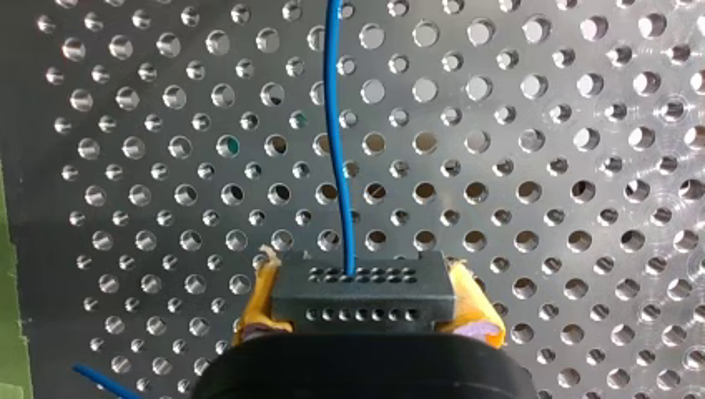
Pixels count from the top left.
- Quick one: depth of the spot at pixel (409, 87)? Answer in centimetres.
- ~19.2 cm
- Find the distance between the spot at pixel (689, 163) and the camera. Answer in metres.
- ~0.189 m
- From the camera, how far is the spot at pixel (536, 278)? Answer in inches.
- ~8.0 in
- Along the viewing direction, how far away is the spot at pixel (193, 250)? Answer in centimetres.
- ~21.7 cm
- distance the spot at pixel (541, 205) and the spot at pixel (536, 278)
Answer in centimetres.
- ~3.0 cm
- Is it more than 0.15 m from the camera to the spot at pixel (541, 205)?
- yes
